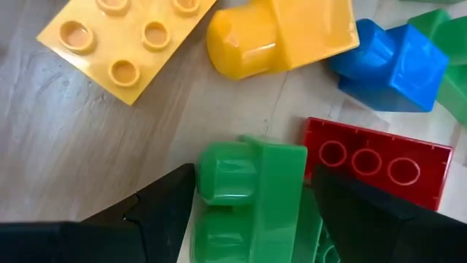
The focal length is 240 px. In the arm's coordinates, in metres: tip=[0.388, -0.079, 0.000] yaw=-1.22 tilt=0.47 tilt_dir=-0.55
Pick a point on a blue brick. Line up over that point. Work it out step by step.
Blue brick: at (390, 66)
Going straight down, the gripper lands at: (256, 174)
Gap right in the picture ≈ 0.060 m
Gap up in the picture ≈ 0.051 m
Picture right, in the arm's axes = (cos(yaw), sin(yaw)) = (cos(-1.22), sin(-1.22)) = (0.344, -0.939)
Picture up, in the arm's axes = (-sin(yaw), cos(yaw)) = (0.939, 0.344)
Move = gap right * picture right + gap up * picture up = 0.060 * (0.344, -0.939) + 0.051 * (0.939, 0.344) = (0.069, -0.039) m
Goal = tip + move = (0.388, -0.079) + (0.069, -0.039) = (0.457, -0.118) m
Length of the move = sqrt(0.069^2 + (-0.039)^2) = 0.079 m
Already lined up (within 0.02 m)? 0.079 >= 0.02, so no
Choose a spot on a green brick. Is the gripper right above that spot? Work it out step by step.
Green brick: at (251, 193)
Going straight down, the gripper lands at: (256, 174)
Gap right in the picture ≈ -0.010 m
Gap up in the picture ≈ -0.003 m
Picture right, in the arm's axes = (cos(yaw), sin(yaw)) = (cos(-1.22), sin(-1.22)) = (0.344, -0.939)
Picture up, in the arm's axes = (-sin(yaw), cos(yaw)) = (0.939, 0.344)
Move = gap right * picture right + gap up * picture up = -0.010 * (0.344, -0.939) + (-0.003) * (0.939, 0.344) = (-0.006, 0.008) m
Goal = tip + move = (0.388, -0.079) + (-0.006, 0.008) = (0.382, -0.071) m
Length of the move = sqrt((-0.006)^2 + 0.008^2) = 0.010 m
Lined up (within 0.02 m)? 0.010 < 0.02, so yes
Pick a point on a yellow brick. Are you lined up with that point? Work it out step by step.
Yellow brick: at (120, 40)
Going straight down, the gripper lands at: (256, 174)
Gap right in the picture ≈ -0.055 m
Gap up in the picture ≈ 0.051 m
Picture right, in the arm's axes = (cos(yaw), sin(yaw)) = (cos(-1.22), sin(-1.22)) = (0.344, -0.939)
Picture up, in the arm's axes = (-sin(yaw), cos(yaw)) = (0.939, 0.344)
Move = gap right * picture right + gap up * picture up = -0.055 * (0.344, -0.939) + 0.051 * (0.939, 0.344) = (0.029, 0.069) m
Goal = tip + move = (0.388, -0.079) + (0.029, 0.069) = (0.417, -0.010) m
Length of the move = sqrt(0.029^2 + 0.069^2) = 0.075 m
Lined up (within 0.02 m)? 0.075 >= 0.02, so no
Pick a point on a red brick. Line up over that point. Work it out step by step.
Red brick: at (376, 162)
Going straight down, the gripper lands at: (256, 174)
Gap right in the picture ≈ 0.056 m
Gap up in the picture ≈ 0.005 m
Picture right, in the arm's axes = (cos(yaw), sin(yaw)) = (cos(-1.22), sin(-1.22)) = (0.344, -0.939)
Picture up, in the arm's axes = (-sin(yaw), cos(yaw)) = (0.939, 0.344)
Move = gap right * picture right + gap up * picture up = 0.056 * (0.344, -0.939) + 0.005 * (0.939, 0.344) = (0.024, -0.051) m
Goal = tip + move = (0.388, -0.079) + (0.024, -0.051) = (0.412, -0.130) m
Length of the move = sqrt(0.024^2 + (-0.051)^2) = 0.056 m
Already lined up (within 0.02 m)? 0.056 >= 0.02, so no
